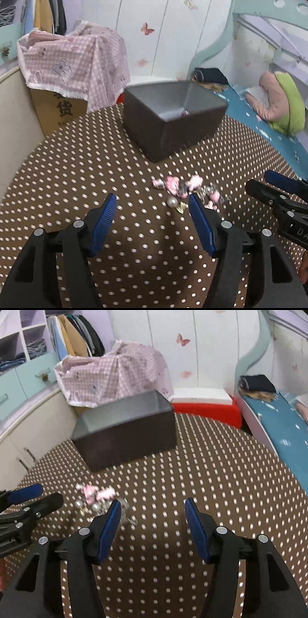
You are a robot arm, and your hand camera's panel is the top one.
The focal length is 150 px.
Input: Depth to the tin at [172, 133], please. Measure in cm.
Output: roughly 16 centimetres
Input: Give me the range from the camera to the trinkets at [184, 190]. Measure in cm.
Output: roughly 16 centimetres
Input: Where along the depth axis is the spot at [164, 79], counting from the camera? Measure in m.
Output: roughly 1.33 metres
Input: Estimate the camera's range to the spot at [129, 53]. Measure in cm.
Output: roughly 114 centimetres
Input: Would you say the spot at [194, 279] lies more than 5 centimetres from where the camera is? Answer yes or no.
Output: yes
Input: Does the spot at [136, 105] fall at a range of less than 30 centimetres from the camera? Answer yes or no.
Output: yes
